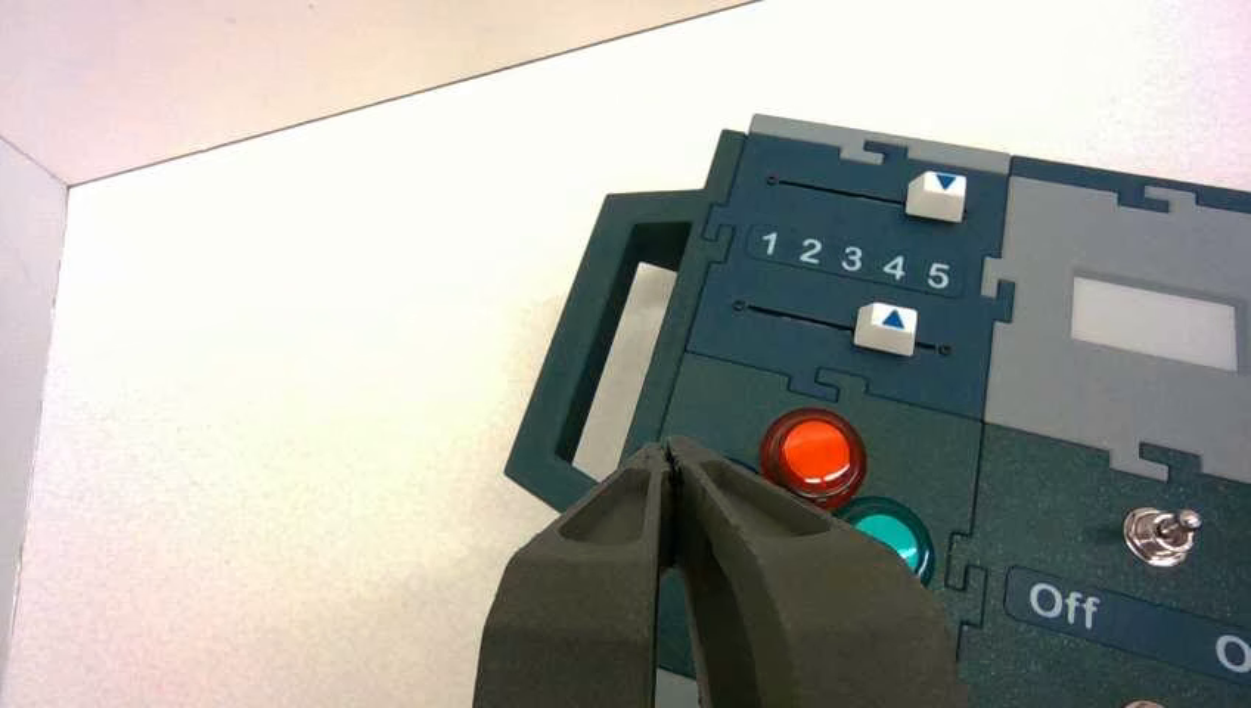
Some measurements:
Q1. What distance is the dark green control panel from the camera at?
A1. Approx. 20.8 centimeters.

